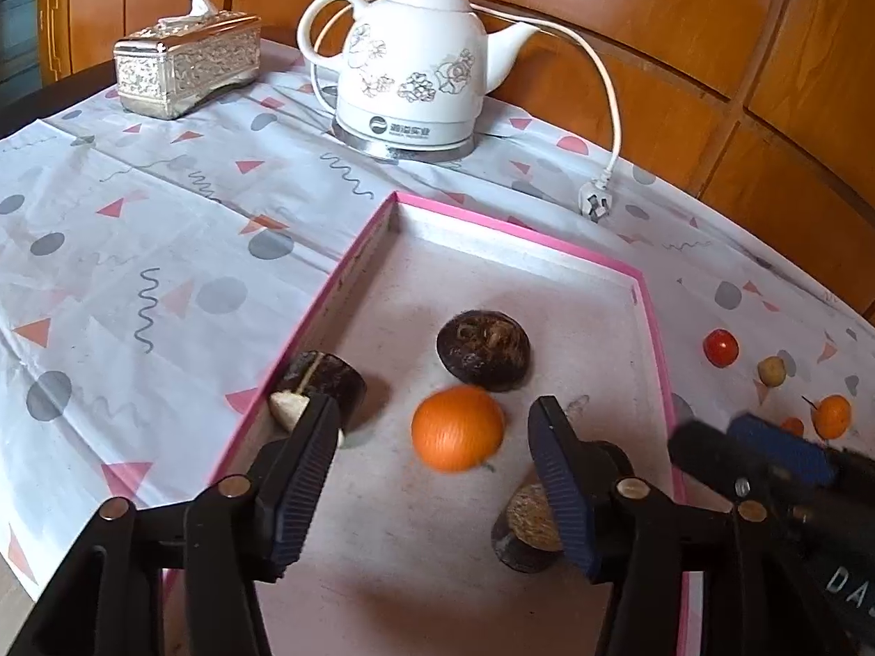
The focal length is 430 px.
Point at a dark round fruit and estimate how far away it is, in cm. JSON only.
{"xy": [483, 346], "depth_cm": 20.4}
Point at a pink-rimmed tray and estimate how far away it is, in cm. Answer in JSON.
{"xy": [398, 607], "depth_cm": 12.9}
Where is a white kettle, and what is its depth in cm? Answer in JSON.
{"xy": [418, 63], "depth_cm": 33.3}
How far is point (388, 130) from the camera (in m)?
0.378
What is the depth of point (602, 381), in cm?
23.5
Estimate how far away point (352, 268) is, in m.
0.243
